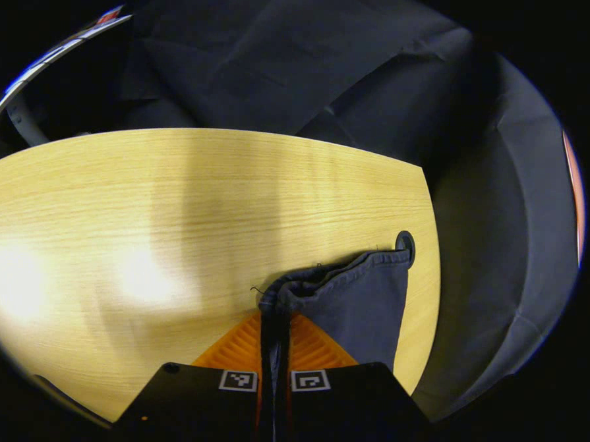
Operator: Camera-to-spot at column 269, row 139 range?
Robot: The spot at column 269, row 139 sits about 175 mm away.
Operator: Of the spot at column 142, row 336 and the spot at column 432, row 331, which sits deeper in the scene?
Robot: The spot at column 432, row 331 is further.
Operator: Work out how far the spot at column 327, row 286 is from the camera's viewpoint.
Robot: Close to 160 mm.
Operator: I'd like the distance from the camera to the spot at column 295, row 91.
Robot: Somewhere near 433 mm.
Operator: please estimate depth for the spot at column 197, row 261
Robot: I'd estimate 128 mm.
